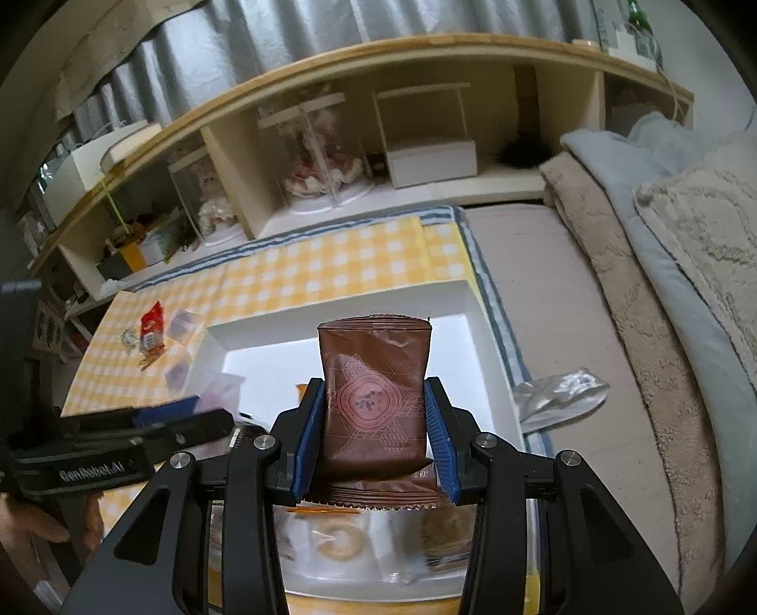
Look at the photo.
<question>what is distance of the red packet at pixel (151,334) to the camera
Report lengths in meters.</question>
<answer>I'd estimate 0.366 m.</answer>
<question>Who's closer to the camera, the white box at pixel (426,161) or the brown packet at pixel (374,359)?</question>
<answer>Going with the brown packet.</answer>
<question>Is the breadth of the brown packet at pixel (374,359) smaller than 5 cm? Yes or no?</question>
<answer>yes</answer>
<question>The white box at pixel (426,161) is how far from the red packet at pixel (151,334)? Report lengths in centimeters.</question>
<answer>Straight line: 56.1 cm.</answer>
